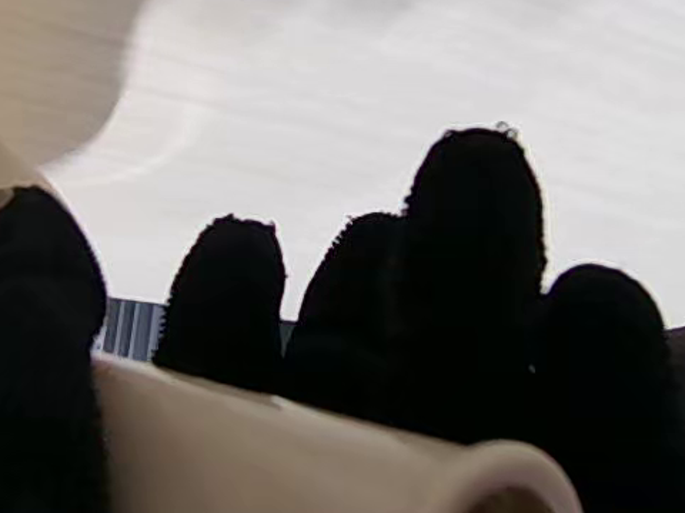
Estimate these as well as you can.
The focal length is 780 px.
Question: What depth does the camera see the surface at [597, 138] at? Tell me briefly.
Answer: The camera is separated from the surface at [597, 138] by 237 mm.

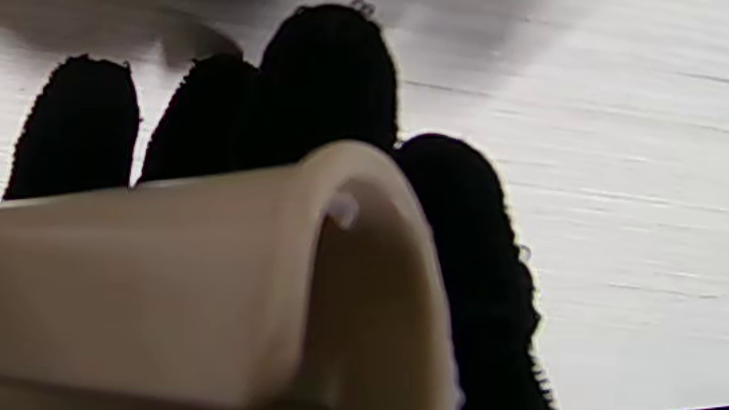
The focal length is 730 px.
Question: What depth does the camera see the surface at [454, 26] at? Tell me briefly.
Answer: The camera is separated from the surface at [454, 26] by 126 mm.

